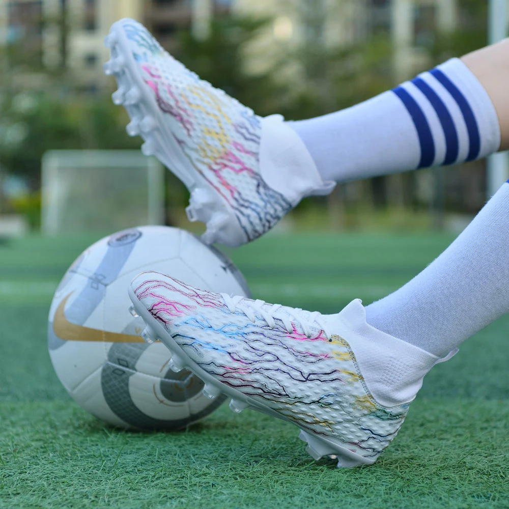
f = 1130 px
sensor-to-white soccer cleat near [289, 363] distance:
1.0 metres.
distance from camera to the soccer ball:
1.2 metres.
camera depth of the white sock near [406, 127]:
1.2 metres.
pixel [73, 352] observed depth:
1.2 metres.
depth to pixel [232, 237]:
1.3 metres.
